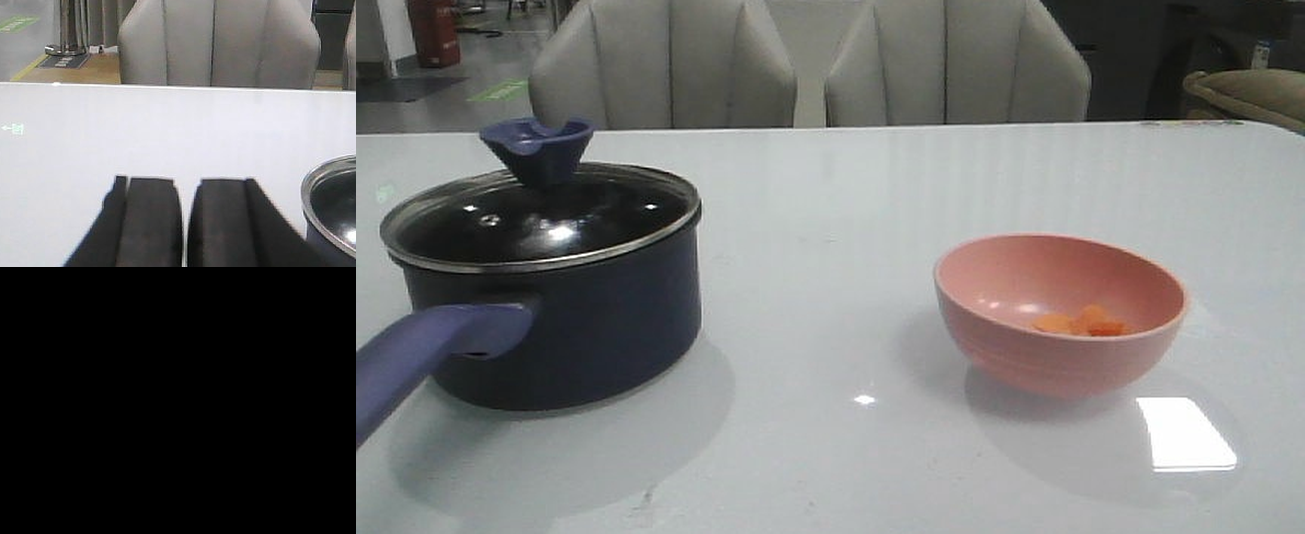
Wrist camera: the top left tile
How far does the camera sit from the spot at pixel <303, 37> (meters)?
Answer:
1.26 meters
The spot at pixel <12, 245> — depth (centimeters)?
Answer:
48 centimeters
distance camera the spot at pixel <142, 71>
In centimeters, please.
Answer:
131 centimeters
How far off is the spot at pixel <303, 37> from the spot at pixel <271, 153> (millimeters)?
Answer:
679 millimeters
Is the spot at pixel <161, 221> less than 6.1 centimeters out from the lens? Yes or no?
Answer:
No
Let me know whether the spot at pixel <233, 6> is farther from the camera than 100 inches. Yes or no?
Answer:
No
